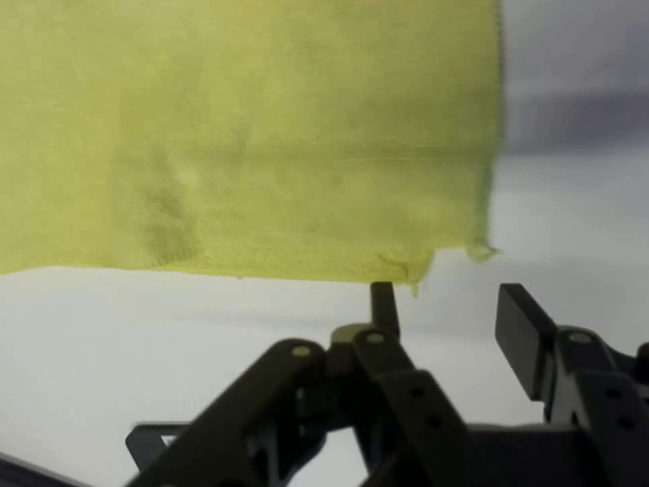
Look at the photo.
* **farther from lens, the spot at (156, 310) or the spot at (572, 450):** The spot at (156, 310)
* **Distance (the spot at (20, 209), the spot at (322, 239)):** 16.4 cm
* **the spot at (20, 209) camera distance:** 27.5 cm
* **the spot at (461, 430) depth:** 8.5 cm
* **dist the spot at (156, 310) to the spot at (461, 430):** 23.8 cm
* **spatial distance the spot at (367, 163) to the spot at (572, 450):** 15.2 cm
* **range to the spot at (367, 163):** 21.8 cm
